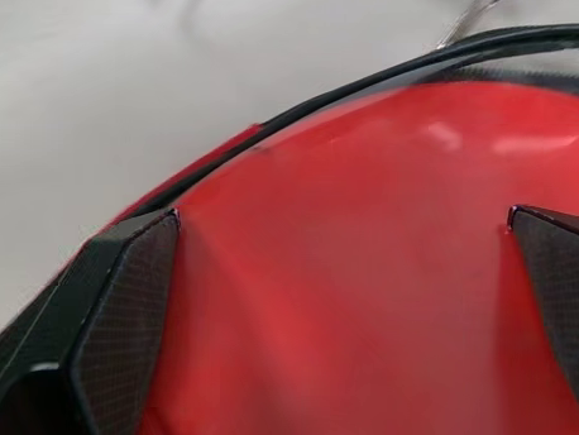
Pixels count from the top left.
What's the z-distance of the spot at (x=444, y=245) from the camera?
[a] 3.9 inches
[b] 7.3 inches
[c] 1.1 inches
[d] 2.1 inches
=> [a] 3.9 inches
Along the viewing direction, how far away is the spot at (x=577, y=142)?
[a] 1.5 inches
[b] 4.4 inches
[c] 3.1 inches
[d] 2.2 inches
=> [b] 4.4 inches
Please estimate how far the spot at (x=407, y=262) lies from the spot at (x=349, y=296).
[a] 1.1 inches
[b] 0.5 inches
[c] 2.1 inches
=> [b] 0.5 inches
